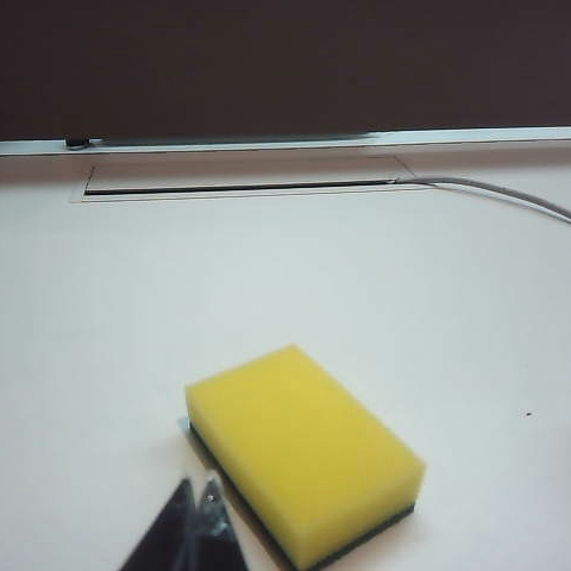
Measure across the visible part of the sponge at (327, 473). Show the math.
Real size ≈ 10.3 cm
Edge pixels: (247, 364), (372, 534)
Size in the image = sqrt((372 - 247)^2 + (534 - 364)^2) = 211 px
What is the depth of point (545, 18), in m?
0.64
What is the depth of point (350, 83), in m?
0.67
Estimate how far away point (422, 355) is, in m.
0.36
